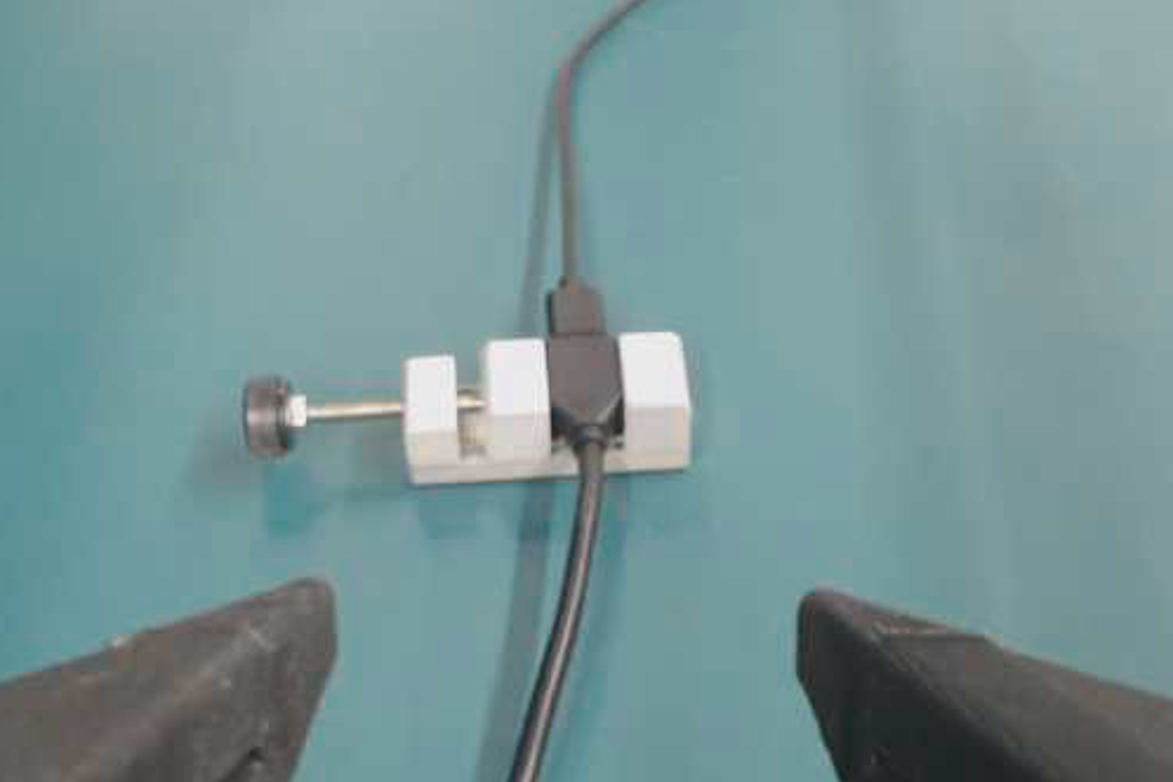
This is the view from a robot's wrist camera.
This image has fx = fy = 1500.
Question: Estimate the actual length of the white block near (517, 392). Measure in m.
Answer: 0.029 m.

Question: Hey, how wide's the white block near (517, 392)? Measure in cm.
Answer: 1.4 cm.

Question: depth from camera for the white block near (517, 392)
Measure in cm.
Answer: 33.9 cm.

